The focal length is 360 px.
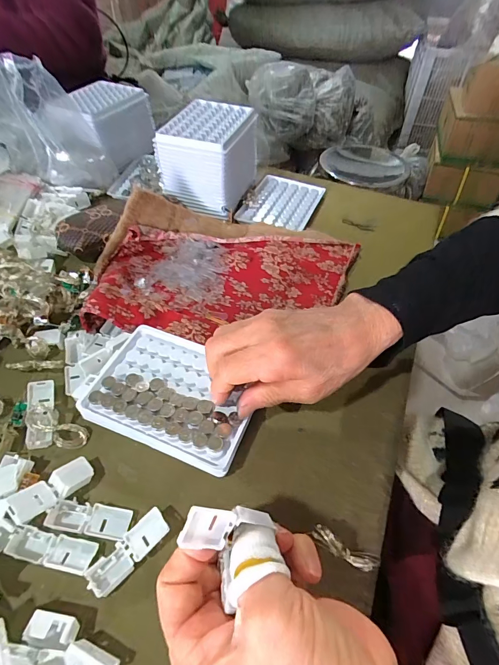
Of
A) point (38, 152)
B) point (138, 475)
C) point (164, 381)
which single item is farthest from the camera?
point (38, 152)

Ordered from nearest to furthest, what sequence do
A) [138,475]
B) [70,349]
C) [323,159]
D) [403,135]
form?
[138,475] < [70,349] < [323,159] < [403,135]

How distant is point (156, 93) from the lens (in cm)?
150.0

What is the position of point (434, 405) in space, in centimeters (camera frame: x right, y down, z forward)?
(59.9, 23.5, 117.7)

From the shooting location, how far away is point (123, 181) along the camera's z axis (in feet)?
1.766

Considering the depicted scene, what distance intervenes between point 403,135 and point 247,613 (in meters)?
2.832

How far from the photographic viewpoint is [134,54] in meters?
2.143

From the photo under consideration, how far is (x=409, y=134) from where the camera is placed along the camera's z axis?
2.388m

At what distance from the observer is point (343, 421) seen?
12.10 inches

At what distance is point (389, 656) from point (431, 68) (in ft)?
9.248

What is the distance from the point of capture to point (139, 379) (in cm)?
30.4

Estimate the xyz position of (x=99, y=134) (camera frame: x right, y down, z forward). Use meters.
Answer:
(-0.210, -0.279, 0.511)

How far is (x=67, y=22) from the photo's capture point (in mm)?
812

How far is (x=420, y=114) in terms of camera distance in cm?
227.9

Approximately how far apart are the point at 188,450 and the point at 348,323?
0.491 feet

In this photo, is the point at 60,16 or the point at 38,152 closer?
the point at 38,152

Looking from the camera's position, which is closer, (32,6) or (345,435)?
(345,435)

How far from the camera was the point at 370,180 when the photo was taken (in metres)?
1.080

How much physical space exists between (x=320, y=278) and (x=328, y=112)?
1.337 meters

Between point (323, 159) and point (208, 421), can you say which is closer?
point (208, 421)

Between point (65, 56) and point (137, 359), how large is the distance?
0.924 m

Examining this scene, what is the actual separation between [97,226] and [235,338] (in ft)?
0.835

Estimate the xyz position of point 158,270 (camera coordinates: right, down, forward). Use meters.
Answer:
(-0.102, -0.070, 0.408)
